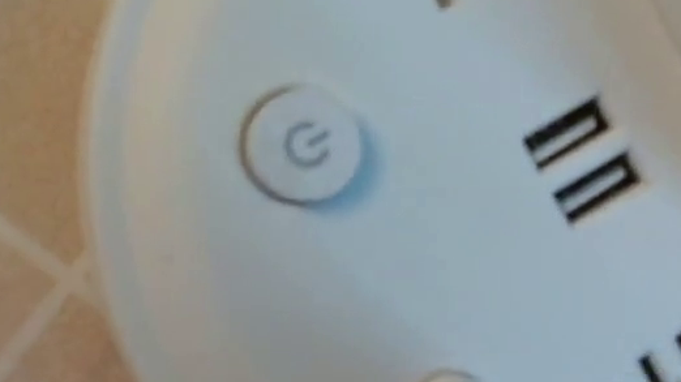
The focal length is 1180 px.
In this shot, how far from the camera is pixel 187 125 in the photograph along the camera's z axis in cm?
15.0

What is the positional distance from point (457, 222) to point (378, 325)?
1.7cm

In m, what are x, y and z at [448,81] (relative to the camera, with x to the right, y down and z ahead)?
(0.014, -0.015, 0.158)

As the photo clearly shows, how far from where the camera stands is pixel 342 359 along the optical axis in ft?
0.506

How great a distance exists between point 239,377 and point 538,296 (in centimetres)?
4.2

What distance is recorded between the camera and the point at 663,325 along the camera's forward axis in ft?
0.547

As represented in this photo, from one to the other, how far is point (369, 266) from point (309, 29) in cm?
3.2

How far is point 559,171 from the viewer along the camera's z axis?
0.162 metres

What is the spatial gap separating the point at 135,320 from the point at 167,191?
1.7 centimetres

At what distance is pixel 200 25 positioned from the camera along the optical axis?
5.93 inches

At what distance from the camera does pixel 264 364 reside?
0.152m

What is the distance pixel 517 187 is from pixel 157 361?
53 millimetres

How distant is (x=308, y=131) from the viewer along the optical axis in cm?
15.1

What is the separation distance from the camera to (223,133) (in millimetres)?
150

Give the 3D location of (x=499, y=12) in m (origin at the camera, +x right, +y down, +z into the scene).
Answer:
(0.021, -0.024, 0.160)

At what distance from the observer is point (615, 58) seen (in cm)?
16.5

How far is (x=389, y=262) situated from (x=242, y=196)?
0.021 metres

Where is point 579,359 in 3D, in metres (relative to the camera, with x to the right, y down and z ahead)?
(0.032, 0.023, 0.163)
